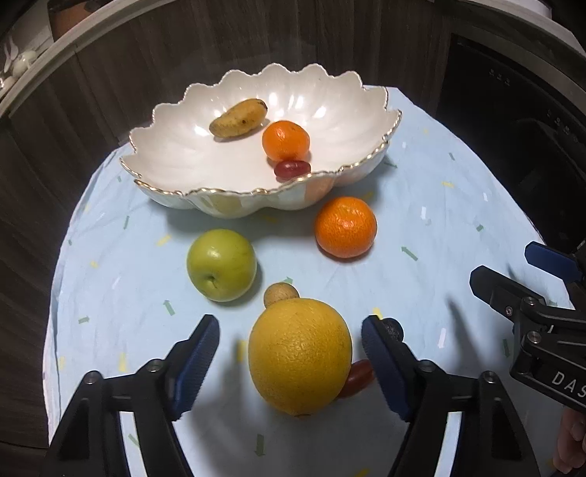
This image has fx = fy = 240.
From the camera's point of view, which is nearer: the scalloped white bowl near (x=168, y=147) or the big yellow citrus near (x=300, y=355)? Reply in plain English.
Answer:
Looking at the scalloped white bowl near (x=168, y=147) and the big yellow citrus near (x=300, y=355), what sits nearer the lens is the big yellow citrus.
From the camera's point of view, which is nearer: the red grape near (x=358, y=377) or point (x=393, y=190)? Reply in plain English.
Answer:
Looking at the red grape near (x=358, y=377) and point (x=393, y=190), what sits nearer the lens is the red grape near (x=358, y=377).
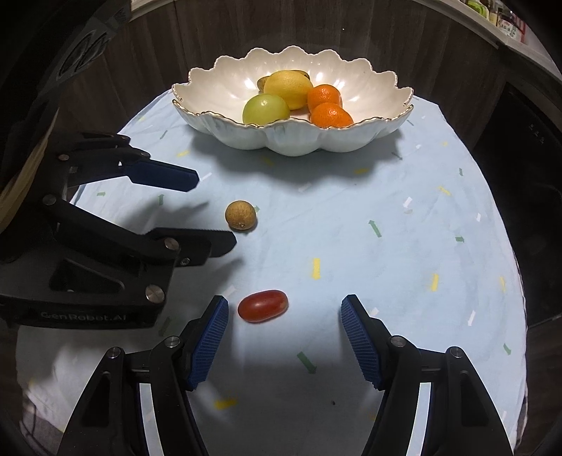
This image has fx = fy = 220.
From the camera's point of view, which is nearer: the lemon near (x=288, y=88) or point (x=195, y=176)? Reply in plain English.
Answer:
Looking at the lemon near (x=288, y=88) and point (x=195, y=176), what sits nearer the lens is point (x=195, y=176).
From the camera's point of view, which is nearer: the bowl near (x=291, y=140) or the red tomato near (x=262, y=305)? Reply in plain English.
Answer:
Looking at the bowl near (x=291, y=140) and the red tomato near (x=262, y=305), what sits nearer the lens is the red tomato.
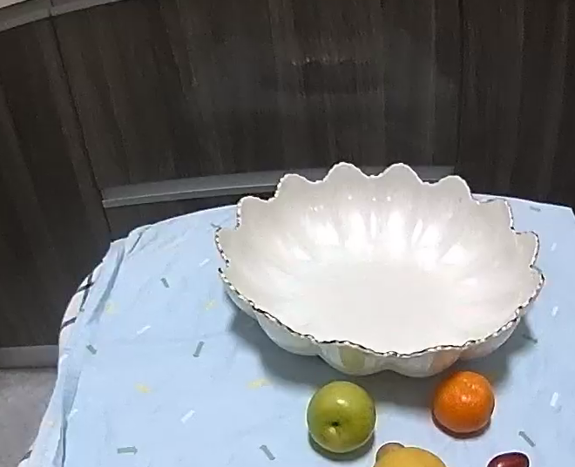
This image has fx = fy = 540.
From the camera's point of view, which is nearer: point (x=402, y=424) or point (x=524, y=4)? Reply in plain English.
Answer:
Looking at point (x=402, y=424) and point (x=524, y=4), what sits nearer the lens is point (x=402, y=424).
From the camera's point of view, which is nearer: point (x=195, y=221) or point (x=468, y=176)? Reply in plain English.
Answer:
Looking at point (x=195, y=221) and point (x=468, y=176), what sits nearer the lens is point (x=195, y=221).
